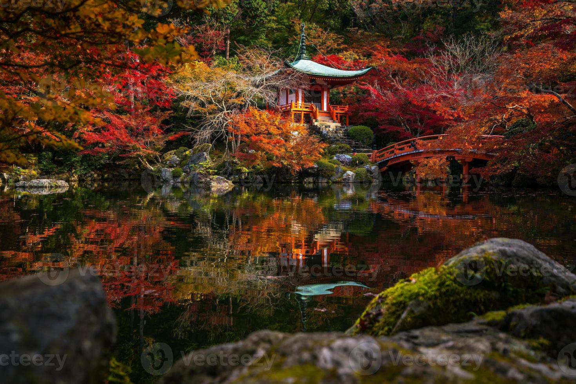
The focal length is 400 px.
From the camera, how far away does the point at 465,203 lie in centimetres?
1282

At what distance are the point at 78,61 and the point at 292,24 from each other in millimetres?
32745

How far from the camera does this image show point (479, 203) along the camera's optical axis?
12.9 meters

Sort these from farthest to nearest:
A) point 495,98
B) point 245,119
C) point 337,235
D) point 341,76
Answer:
1. point 341,76
2. point 245,119
3. point 495,98
4. point 337,235

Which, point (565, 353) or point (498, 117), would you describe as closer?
point (565, 353)

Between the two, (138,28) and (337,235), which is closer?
(138,28)

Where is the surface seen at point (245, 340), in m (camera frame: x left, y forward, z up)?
(0.18, 1.70, -0.63)

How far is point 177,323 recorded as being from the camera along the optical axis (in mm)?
3520

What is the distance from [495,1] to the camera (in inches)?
1117

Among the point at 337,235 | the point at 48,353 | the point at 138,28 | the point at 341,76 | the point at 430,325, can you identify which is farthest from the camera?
the point at 341,76

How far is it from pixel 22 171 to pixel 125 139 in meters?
5.54

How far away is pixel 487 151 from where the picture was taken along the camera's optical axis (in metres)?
16.9

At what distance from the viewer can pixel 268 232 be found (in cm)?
790

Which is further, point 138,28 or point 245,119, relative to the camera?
point 245,119

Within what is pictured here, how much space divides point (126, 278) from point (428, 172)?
1621 centimetres

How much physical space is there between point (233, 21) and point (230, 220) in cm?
2385

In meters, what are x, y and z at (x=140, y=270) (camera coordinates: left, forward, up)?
(1.87, 5.11, -0.99)

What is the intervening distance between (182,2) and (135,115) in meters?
22.4

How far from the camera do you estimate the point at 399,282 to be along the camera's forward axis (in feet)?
8.29

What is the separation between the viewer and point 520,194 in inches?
613

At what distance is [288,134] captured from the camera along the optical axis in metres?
22.2

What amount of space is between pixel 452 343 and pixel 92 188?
66.8 feet

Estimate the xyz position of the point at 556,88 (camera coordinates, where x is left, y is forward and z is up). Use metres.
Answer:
(-8.37, 12.57, 3.24)
